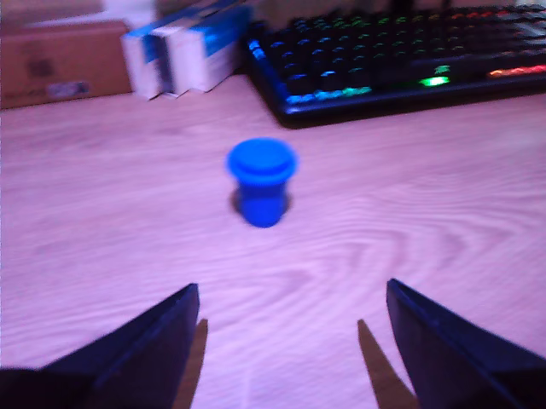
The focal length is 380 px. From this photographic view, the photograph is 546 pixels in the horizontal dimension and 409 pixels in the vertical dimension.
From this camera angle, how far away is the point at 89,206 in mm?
223

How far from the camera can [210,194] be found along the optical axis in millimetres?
234

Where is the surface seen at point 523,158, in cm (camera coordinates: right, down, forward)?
(17.5, -3.5, 27.4)

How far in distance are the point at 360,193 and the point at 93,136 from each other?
0.20m

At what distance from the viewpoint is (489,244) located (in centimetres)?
20.8

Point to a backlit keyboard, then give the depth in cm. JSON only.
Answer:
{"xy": [401, 51], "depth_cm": 32.0}

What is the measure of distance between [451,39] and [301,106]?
16.6cm

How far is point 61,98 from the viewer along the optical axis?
1.039ft

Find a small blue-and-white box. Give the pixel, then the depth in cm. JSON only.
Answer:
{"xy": [183, 48], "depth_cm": 31.6}

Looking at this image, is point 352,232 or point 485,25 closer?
point 352,232

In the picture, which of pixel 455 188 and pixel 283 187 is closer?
pixel 283 187

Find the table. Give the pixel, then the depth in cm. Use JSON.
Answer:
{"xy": [444, 204], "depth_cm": 23.3}

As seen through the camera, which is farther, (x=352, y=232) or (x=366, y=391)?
(x=352, y=232)

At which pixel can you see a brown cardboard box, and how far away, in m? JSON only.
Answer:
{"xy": [55, 65], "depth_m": 0.300}

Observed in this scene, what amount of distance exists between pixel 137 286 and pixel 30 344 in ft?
0.15

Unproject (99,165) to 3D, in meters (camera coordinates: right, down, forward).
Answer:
(-0.116, -0.028, 0.255)

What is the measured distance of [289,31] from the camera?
0.34 meters

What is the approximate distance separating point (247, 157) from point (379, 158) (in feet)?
0.39

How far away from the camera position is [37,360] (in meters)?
0.15

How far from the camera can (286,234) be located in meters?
0.21

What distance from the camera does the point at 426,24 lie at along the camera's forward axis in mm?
366

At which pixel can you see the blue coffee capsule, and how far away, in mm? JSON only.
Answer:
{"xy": [262, 181], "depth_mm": 184}
